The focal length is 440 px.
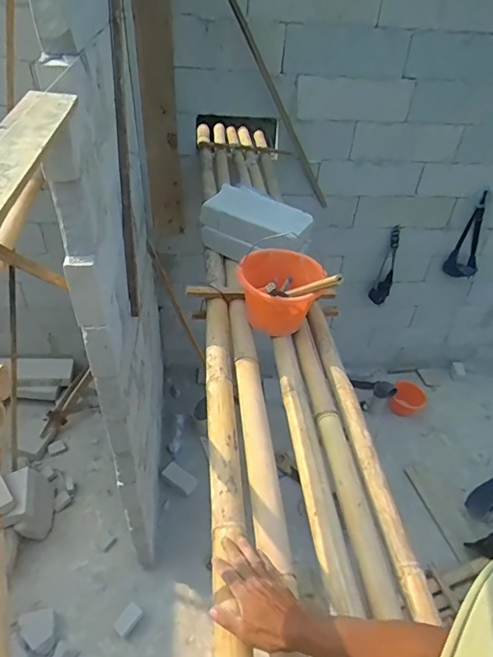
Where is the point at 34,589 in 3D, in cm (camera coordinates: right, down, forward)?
(-103.7, 127.6, 217.1)

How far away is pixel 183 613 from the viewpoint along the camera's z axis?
2.247m

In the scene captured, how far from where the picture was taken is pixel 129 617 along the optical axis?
2.178 meters

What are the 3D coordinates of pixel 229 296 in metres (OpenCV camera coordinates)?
(-0.050, -0.094, 1.325)

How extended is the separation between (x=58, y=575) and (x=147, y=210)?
6.335 feet

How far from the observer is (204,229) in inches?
60.94

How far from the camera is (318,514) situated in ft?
2.840

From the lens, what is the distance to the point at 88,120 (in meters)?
1.123

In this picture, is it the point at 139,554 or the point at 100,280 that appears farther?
the point at 139,554

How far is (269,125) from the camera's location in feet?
8.824

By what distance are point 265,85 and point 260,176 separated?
21.30 inches

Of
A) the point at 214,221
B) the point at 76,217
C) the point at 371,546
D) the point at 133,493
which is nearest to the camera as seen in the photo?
the point at 371,546

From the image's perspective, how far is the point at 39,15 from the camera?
0.971m

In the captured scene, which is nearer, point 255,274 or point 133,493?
point 255,274

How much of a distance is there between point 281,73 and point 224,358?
2.104 m

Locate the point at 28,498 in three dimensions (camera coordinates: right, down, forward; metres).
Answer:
(-1.190, 0.930, 2.421)

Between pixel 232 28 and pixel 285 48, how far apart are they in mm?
337

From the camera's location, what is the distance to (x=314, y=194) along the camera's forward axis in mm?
2748

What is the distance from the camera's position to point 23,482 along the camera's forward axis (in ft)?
7.972

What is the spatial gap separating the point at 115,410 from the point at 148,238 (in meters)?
1.200

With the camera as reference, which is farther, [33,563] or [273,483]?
[33,563]

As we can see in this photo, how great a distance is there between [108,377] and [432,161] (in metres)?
2.209

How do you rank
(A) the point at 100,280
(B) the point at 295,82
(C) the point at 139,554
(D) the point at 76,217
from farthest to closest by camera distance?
(B) the point at 295,82, (C) the point at 139,554, (A) the point at 100,280, (D) the point at 76,217
